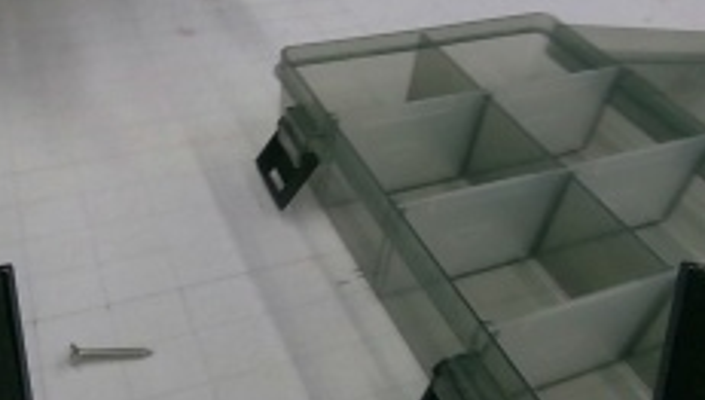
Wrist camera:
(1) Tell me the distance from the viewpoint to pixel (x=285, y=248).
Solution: around 0.237 metres
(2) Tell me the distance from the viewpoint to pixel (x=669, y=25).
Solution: around 0.418 metres
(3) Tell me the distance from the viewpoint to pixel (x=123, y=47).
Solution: around 0.335 metres
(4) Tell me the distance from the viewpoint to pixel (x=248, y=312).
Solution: around 0.211 metres
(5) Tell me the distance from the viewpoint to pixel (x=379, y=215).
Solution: around 0.206 metres
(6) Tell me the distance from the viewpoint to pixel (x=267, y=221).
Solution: around 0.247 metres
